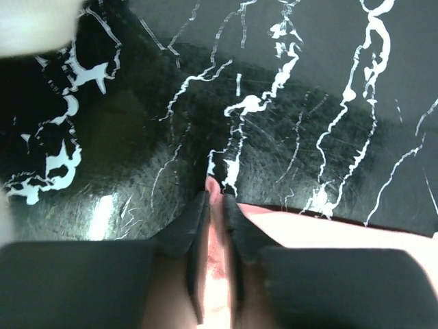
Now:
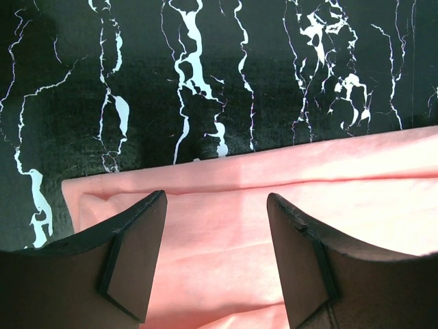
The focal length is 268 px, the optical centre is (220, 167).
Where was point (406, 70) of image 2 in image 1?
out of view
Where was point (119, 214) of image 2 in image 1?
on the gripper
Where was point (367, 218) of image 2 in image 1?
out of view
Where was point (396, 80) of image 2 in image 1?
out of view
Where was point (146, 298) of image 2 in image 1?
on the gripper
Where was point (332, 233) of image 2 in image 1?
on the gripper
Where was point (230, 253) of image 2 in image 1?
out of view
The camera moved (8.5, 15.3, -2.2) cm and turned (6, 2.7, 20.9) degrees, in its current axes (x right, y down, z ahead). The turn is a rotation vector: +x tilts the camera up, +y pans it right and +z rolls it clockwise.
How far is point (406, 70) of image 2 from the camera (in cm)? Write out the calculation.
Match in image 1: out of view, so can't triangulate
Estimated depth ≈ 22.9 cm
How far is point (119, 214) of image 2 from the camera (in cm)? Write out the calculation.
Match in image 1: it moves with the camera, so can't triangulate
Estimated depth ≈ 10.5 cm
